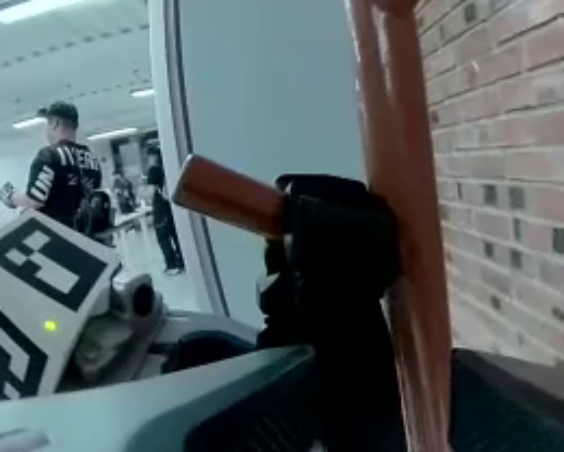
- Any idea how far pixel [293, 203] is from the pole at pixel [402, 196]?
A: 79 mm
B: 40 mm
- B
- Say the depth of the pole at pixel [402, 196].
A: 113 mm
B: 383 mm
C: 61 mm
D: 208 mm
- A
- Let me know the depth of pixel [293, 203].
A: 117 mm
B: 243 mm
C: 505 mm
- A
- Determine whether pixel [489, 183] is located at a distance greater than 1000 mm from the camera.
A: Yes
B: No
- B
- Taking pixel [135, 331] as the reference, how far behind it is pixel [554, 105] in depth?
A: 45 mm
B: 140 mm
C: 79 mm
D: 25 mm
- B
